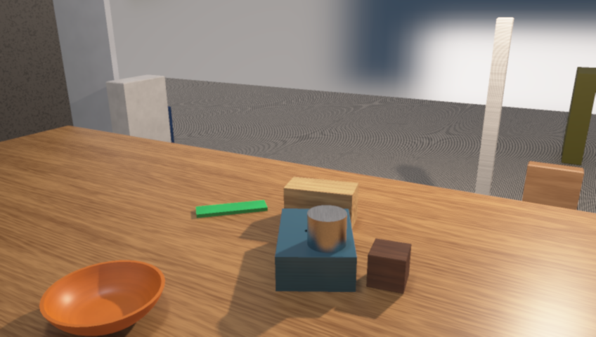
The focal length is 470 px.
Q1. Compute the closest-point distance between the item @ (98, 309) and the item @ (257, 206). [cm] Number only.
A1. 15.1

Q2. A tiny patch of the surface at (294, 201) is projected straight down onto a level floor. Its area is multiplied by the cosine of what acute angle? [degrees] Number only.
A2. 90

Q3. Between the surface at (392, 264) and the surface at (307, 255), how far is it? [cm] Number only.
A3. 7.6

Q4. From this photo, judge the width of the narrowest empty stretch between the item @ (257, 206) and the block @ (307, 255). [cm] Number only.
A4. 7.7

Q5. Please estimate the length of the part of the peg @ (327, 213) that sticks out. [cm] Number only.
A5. 3.1

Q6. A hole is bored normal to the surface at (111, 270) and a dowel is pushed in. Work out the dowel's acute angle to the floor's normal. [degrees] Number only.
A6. 61

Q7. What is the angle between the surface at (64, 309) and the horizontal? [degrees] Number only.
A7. 43

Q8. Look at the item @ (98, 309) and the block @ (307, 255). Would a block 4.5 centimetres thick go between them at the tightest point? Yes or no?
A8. Yes

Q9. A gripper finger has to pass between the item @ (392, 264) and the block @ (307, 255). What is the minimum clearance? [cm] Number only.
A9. 1.0

